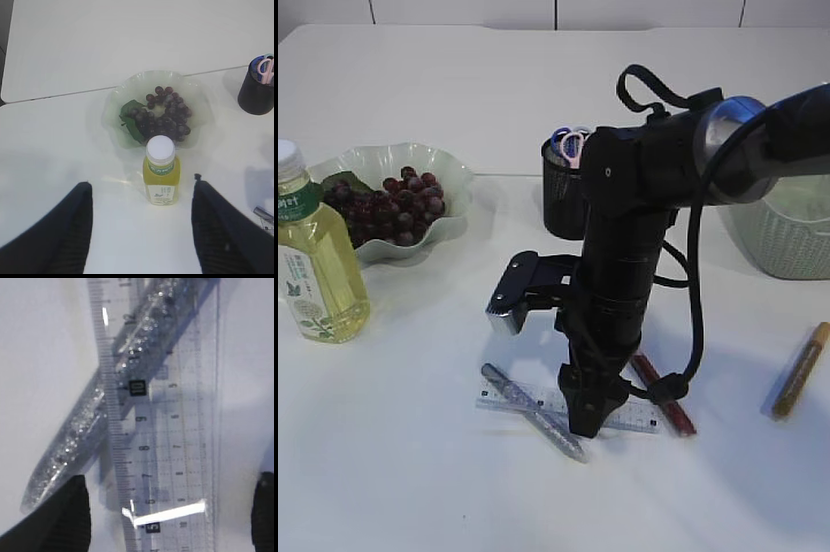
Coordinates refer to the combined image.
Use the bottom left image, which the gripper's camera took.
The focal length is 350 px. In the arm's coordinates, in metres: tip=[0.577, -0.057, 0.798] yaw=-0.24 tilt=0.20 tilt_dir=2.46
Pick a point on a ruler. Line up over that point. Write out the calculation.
Ruler: at (186, 489)
Where the gripper would land: (170, 482)
Error right in the picture ≈ 0.005 m
Error up in the picture ≈ -0.004 m
Picture right, in the arm's axes = (cos(yaw), sin(yaw)) = (cos(-0.24), sin(-0.24)) = (0.971, -0.238)
Picture up, in the arm's axes = (-sin(yaw), cos(yaw)) = (0.238, 0.971)
Move = error right × picture right + error up × picture up = 0.005 × (0.971, -0.238) + (-0.004) × (0.238, 0.971) = (0.004, -0.005) m
Target = tip + move = (0.577, -0.057) + (0.004, -0.005) = (0.581, -0.062) m
Distance to move = √(0.004² + (-0.005)²) = 0.006 m
Lined up before moving (within 0.02 m)? 0.006 < 0.02, so yes
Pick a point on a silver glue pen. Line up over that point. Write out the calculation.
Silver glue pen: at (88, 417)
Where the gripper would land: (170, 482)
Error right in the picture ≈ -0.026 m
Error up in the picture ≈ 0.022 m
Picture right, in the arm's axes = (cos(yaw), sin(yaw)) = (cos(-0.24), sin(-0.24)) = (0.971, -0.238)
Picture up, in the arm's axes = (-sin(yaw), cos(yaw)) = (0.238, 0.971)
Move = error right × picture right + error up × picture up = -0.026 × (0.971, -0.238) + 0.022 × (0.238, 0.971) = (-0.020, 0.028) m
Target = tip + move = (0.577, -0.057) + (-0.020, 0.028) = (0.557, -0.029) m
Distance to move = √((-0.020)² + 0.028²) = 0.034 m
Lined up before moving (within 0.02 m)? 0.034 ≥ 0.02, so no
